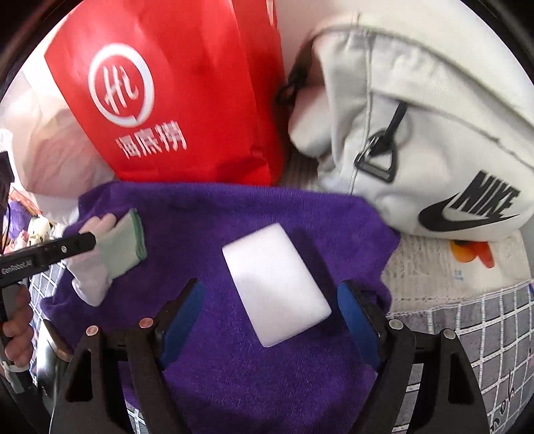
What's the actual width across the white sponge at pixel (275, 284), in metres?
0.05
How far is the white sponge at pixel (275, 284) from the pale grey Nike bag at pixel (434, 134), in metres?
0.15
